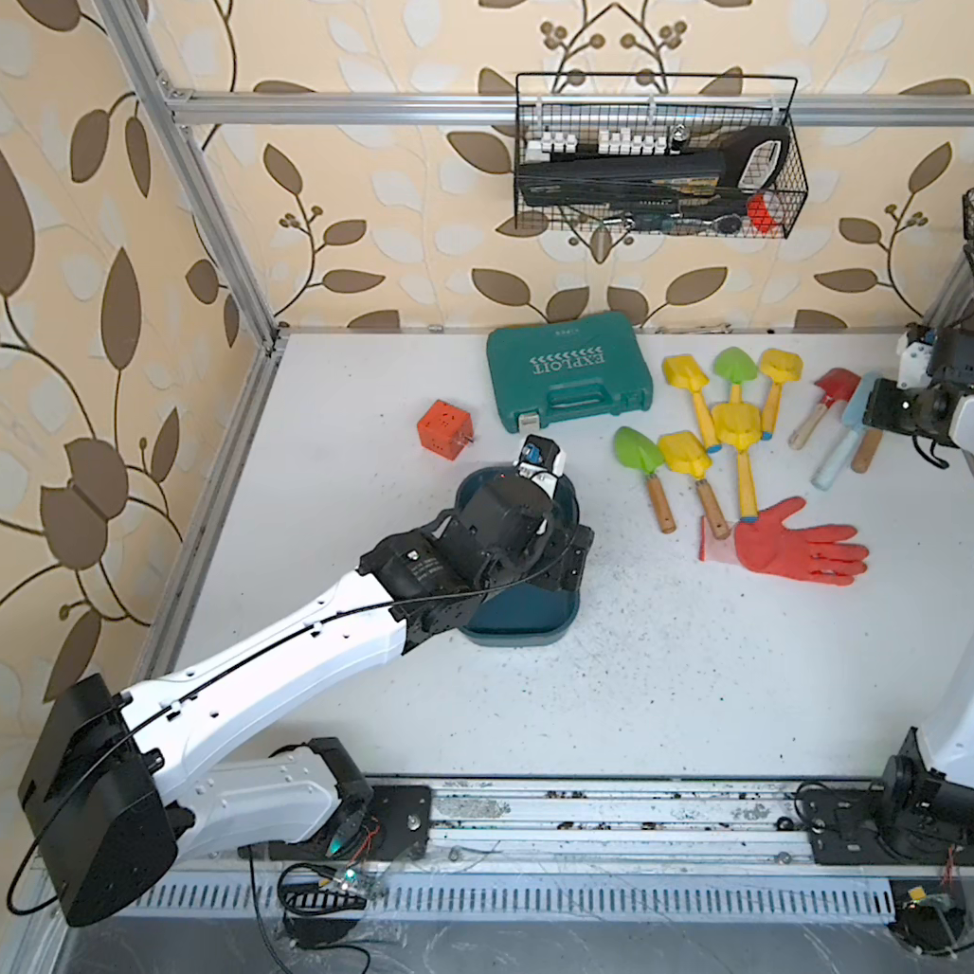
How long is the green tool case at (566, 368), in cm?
25.0
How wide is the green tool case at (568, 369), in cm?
16.8
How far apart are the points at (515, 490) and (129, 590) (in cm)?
60.2
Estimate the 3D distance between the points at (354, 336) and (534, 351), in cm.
34.5
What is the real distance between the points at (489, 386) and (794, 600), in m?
0.550
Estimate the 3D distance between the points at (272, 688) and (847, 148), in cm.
97.2
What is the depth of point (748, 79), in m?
0.924
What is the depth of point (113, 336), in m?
0.856
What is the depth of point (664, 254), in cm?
113.6
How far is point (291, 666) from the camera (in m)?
0.472
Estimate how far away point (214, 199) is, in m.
1.049
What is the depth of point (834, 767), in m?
0.795
